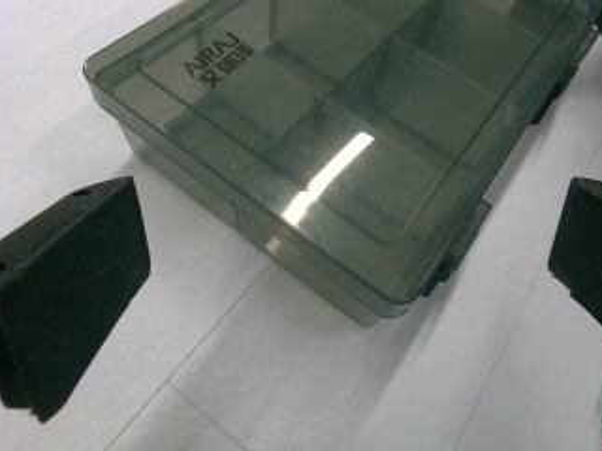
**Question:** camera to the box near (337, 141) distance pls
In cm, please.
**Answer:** The box near (337, 141) has a depth from the camera of 14.1cm.

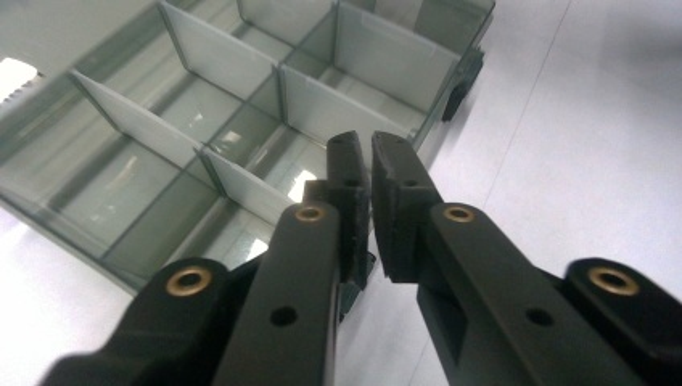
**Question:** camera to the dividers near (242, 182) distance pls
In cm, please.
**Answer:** The dividers near (242, 182) has a depth from the camera of 12.9cm.

